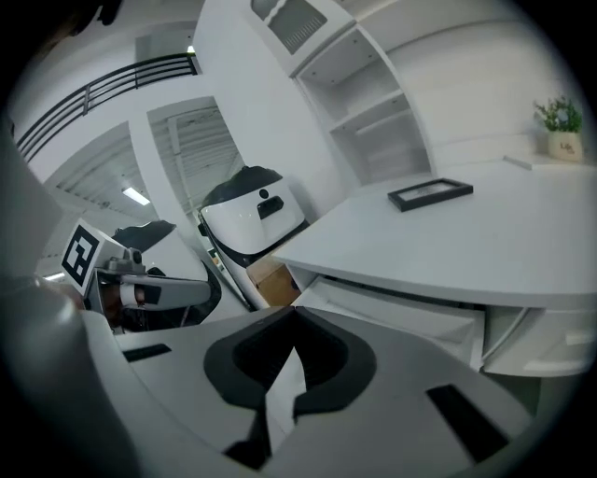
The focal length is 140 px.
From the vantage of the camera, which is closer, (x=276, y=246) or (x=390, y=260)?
(x=390, y=260)

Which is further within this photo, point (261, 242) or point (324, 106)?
point (261, 242)

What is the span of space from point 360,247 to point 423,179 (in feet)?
1.084

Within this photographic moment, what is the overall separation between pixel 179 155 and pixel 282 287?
3279 mm

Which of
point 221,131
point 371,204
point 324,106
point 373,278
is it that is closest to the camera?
point 373,278

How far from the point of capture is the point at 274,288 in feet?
1.409

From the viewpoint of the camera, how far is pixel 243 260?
682 mm

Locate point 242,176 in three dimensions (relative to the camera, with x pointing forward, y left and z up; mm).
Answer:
(656, 281, 308)

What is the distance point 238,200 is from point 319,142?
1.774ft

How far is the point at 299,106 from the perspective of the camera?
631mm

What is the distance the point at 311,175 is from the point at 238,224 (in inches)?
21.59

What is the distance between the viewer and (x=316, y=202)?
95.6 centimetres

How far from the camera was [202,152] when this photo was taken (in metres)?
2.556

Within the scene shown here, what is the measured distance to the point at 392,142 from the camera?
0.451 m

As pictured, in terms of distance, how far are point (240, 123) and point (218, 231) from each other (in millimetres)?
1114

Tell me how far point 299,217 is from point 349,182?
16.45 inches

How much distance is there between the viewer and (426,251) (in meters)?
0.119

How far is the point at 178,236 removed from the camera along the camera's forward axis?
0.558m

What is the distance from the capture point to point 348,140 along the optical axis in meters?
0.472

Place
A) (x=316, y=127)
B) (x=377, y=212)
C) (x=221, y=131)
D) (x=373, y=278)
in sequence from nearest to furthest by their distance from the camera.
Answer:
(x=373, y=278) → (x=377, y=212) → (x=316, y=127) → (x=221, y=131)

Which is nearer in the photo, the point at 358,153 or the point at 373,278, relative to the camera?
the point at 373,278

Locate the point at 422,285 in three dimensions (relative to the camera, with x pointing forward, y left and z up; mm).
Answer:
(93, -106, -41)

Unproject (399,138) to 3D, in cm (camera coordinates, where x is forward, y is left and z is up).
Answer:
(42.1, -40.9, 39.6)
